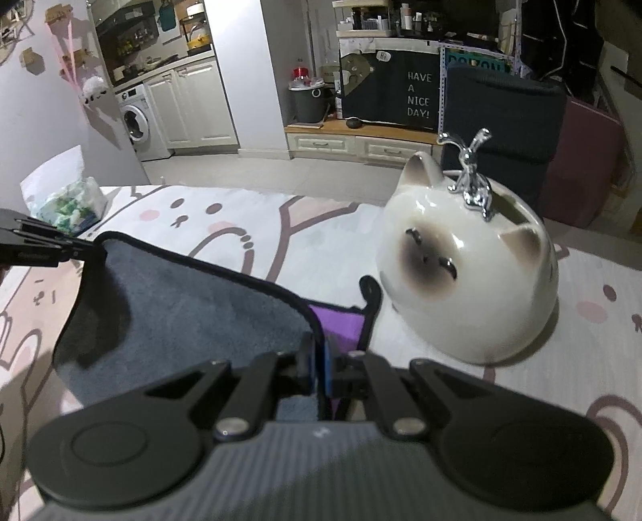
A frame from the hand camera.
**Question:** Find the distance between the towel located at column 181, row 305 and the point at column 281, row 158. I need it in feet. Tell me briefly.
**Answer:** I get 6.8 feet.

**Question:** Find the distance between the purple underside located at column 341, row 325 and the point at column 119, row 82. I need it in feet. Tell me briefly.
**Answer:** I get 11.1 feet.

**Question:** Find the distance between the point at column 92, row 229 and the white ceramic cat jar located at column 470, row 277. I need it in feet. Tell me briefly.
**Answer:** I get 2.0 feet.

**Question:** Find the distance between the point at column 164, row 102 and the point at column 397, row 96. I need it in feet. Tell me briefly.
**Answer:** I get 6.4 feet.

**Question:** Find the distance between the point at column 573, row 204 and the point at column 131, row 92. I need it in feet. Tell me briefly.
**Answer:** I get 11.8 feet.

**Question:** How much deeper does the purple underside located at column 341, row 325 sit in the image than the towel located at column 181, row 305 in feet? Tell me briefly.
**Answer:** My estimate is 0.1 feet.

